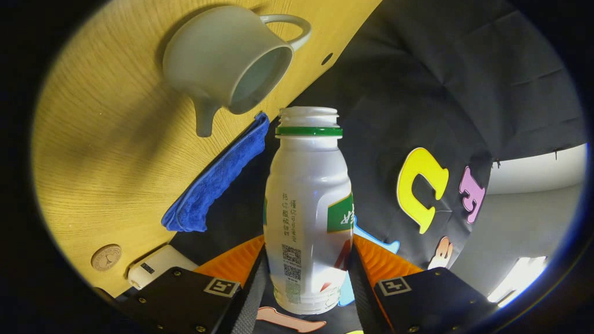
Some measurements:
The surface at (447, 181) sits 0.631m from the camera.
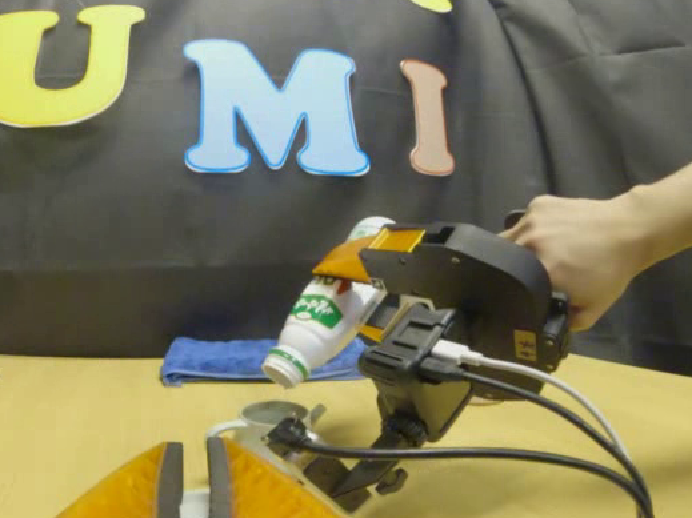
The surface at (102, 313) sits 0.694m from the camera.
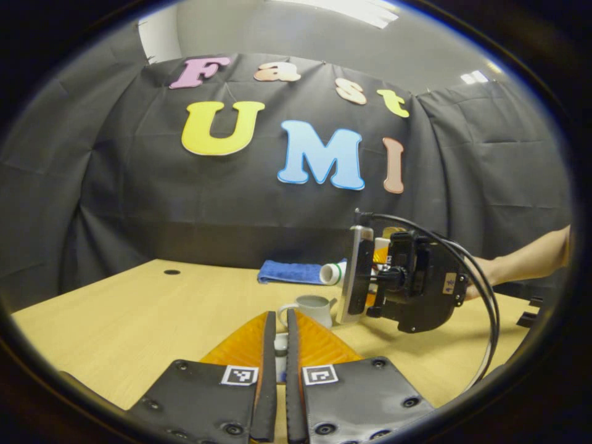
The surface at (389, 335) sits 0.310m from the camera.
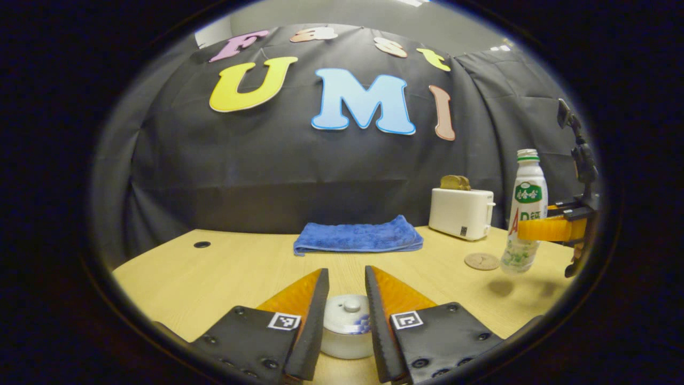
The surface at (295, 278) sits 0.298m from the camera.
